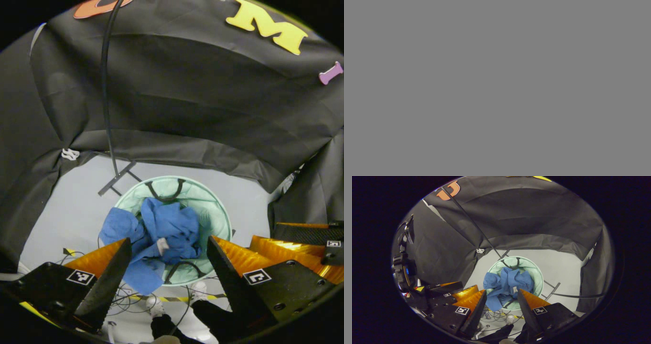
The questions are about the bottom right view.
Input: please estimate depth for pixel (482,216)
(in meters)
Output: 0.520 meters.
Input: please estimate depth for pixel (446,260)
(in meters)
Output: 0.794 meters.
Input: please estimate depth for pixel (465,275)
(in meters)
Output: 1.078 meters.
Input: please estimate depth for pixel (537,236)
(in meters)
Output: 0.687 meters.
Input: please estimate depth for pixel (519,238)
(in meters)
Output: 0.767 meters.
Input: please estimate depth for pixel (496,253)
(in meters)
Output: 1.042 meters.
